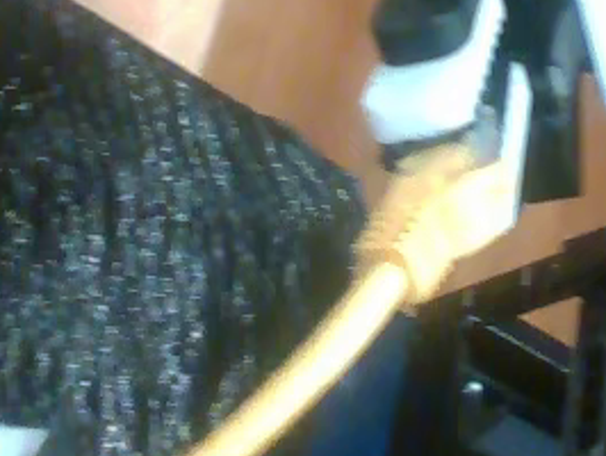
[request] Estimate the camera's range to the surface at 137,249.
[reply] 627 mm
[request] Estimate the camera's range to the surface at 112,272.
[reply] 618 mm
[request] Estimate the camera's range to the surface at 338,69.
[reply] 1991 mm
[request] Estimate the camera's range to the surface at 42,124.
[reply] 610 mm
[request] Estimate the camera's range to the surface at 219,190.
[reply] 661 mm
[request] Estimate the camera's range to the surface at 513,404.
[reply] 790 mm
